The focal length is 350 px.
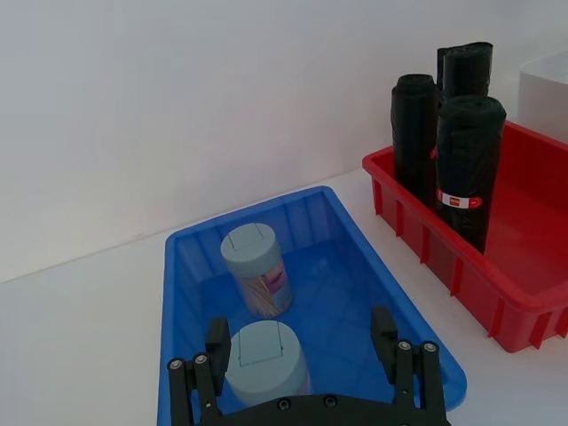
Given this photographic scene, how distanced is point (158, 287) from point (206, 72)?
0.821 ft

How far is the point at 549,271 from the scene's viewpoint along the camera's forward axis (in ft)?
1.015

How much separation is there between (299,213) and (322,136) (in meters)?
0.152

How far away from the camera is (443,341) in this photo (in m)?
0.280

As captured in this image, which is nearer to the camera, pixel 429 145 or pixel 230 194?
pixel 429 145

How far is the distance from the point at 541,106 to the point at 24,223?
0.618 meters

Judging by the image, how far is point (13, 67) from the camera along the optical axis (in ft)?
1.131

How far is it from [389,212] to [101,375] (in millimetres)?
329

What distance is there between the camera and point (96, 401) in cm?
29.9

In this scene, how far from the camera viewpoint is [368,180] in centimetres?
48.6

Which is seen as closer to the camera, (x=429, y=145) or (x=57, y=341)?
(x=429, y=145)

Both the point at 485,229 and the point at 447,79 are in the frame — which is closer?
the point at 485,229

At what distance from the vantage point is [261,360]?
204 mm

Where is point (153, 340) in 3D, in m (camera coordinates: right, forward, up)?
(-0.129, 0.339, -0.129)

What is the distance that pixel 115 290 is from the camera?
0.406 m

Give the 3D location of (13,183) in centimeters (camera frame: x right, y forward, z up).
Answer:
(-31.4, 39.9, 2.9)

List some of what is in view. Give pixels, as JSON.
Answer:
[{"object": "red bin", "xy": [524, 292]}]

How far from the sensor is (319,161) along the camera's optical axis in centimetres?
49.4
